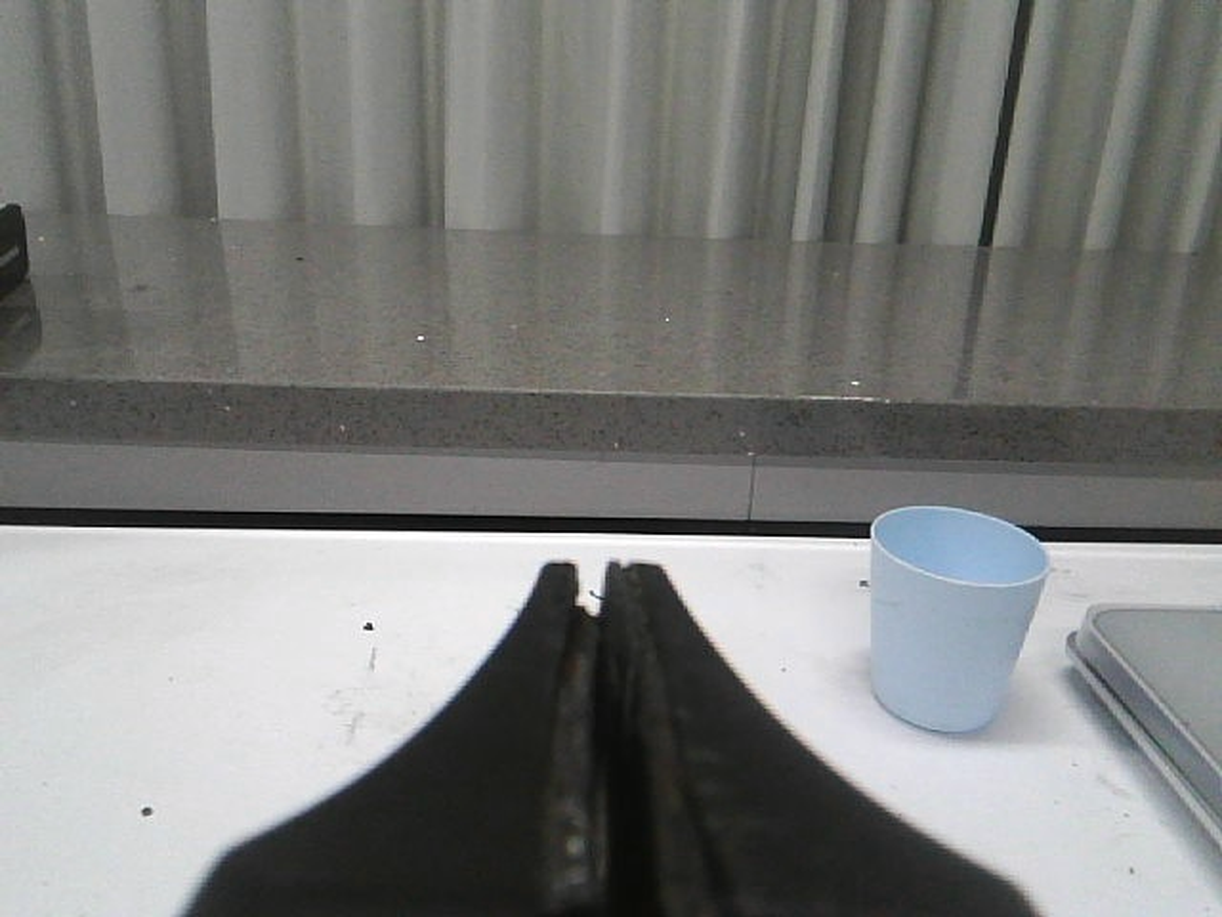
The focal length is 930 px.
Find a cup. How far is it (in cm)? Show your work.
Location: (951, 658)
Opposite edges: (960, 509), (960, 730)
Apparent size = 730 − 509 = 221 px
Real size ≈ 10.3 cm
Depth = focal length × real size / apparent size = 930 × 10.3 / 221 = 43.3 cm
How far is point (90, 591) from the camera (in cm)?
51.1
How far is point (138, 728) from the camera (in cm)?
40.6
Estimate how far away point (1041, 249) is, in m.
1.179
